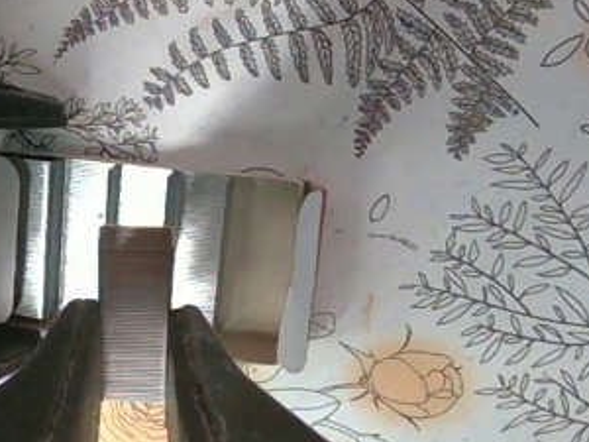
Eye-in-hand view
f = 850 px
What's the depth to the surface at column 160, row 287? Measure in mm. Roughly 151 mm
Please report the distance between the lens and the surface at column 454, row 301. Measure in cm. Roughly 18.7 cm
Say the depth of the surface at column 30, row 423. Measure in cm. Roughly 8.7 cm
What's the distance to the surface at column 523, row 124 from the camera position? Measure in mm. Roughly 177 mm
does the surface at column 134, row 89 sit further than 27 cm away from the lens No
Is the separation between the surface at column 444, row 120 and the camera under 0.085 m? No
